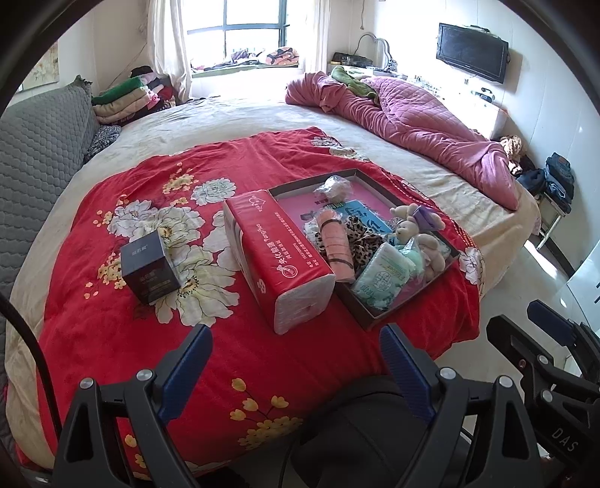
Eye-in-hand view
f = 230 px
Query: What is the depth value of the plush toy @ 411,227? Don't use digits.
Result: thirty-three centimetres
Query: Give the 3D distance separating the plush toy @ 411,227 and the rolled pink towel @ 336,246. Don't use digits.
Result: fifteen centimetres
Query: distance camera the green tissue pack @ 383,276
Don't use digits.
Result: twenty-seven centimetres
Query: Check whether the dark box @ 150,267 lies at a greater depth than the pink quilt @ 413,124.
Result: no
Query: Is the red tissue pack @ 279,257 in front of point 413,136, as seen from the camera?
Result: yes
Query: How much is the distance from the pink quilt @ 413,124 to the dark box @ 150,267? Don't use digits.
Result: ninety-four centimetres
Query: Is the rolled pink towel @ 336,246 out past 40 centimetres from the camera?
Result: no
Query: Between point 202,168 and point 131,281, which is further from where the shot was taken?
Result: point 202,168
